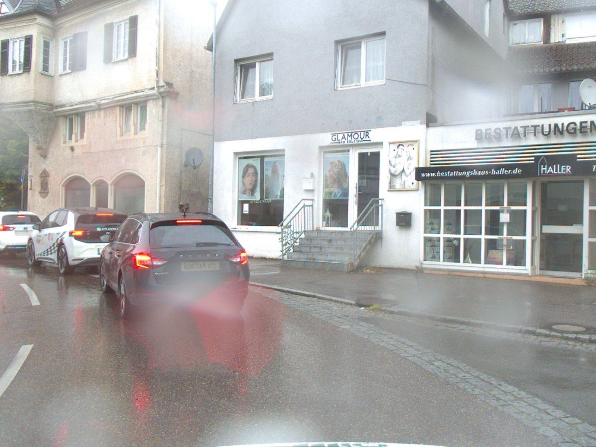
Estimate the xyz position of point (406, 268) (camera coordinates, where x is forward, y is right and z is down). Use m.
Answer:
(15.99, 2.90, 1.13)

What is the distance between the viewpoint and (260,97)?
1932 centimetres

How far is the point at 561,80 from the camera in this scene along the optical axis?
22969mm

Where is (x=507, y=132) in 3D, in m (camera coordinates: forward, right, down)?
(14.51, 5.10, -2.11)

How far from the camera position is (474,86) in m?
19.2

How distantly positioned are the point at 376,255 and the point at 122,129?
12.3 m

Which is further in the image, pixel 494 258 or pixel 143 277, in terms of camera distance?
pixel 494 258

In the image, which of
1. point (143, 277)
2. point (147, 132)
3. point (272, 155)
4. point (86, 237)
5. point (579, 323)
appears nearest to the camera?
point (143, 277)

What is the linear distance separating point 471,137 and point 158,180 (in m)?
11.7

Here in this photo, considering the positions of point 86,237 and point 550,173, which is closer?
point 550,173

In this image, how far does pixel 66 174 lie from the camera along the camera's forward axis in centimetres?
2590

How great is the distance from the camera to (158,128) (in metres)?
22.1

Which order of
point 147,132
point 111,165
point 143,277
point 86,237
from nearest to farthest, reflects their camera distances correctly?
point 143,277 < point 86,237 < point 147,132 < point 111,165

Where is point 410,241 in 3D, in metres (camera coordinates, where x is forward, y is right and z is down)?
(15.95, 2.99, 0.45)

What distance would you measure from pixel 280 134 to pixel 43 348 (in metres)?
12.4

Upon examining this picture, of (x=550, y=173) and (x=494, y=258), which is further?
(x=494, y=258)

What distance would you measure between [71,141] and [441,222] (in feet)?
57.7

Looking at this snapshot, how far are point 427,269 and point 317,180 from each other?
4367 mm

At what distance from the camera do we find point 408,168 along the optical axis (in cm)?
1598

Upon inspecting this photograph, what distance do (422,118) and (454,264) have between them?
376cm

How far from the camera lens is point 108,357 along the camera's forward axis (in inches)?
301

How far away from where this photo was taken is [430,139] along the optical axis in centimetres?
1572

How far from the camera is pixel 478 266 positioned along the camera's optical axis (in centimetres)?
1451
